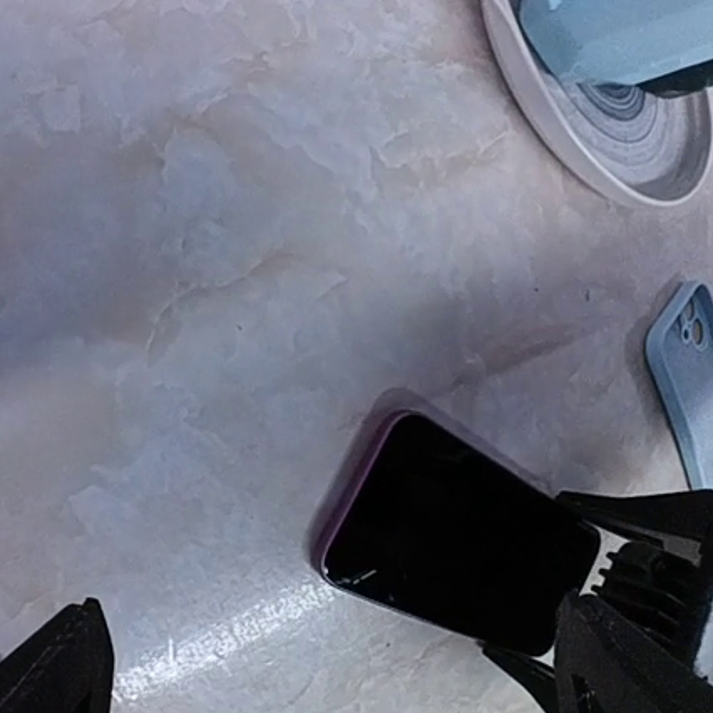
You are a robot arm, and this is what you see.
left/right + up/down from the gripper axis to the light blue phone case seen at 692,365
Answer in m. right: 0.220 metres, down: 0.058 metres
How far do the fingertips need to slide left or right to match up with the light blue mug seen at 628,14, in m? right: 0.122 metres
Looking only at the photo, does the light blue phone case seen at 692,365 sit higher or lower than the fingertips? higher
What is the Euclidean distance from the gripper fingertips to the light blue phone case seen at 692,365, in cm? ~30.8 centimetres
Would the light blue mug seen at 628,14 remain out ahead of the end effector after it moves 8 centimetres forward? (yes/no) yes
